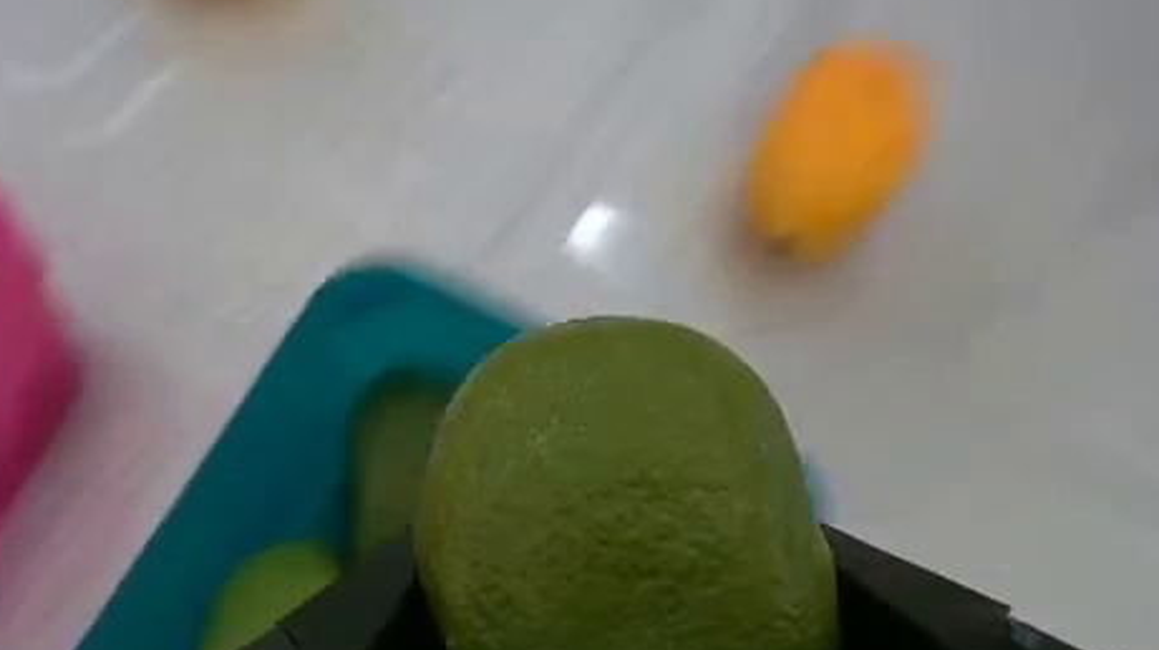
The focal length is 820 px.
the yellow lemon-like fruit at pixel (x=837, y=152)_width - 4.4 centimetres
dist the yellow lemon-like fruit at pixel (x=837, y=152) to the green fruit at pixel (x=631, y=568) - 21.4 centimetres
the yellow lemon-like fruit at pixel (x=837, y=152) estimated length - 7.8 centimetres
